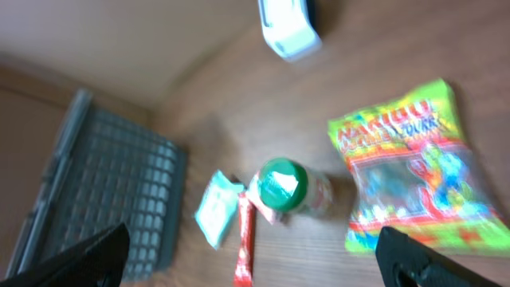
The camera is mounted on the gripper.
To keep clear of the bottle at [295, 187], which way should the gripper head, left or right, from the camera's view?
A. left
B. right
A
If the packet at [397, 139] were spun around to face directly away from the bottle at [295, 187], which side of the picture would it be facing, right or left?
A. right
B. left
A
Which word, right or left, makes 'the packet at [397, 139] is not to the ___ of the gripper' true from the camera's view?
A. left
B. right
A
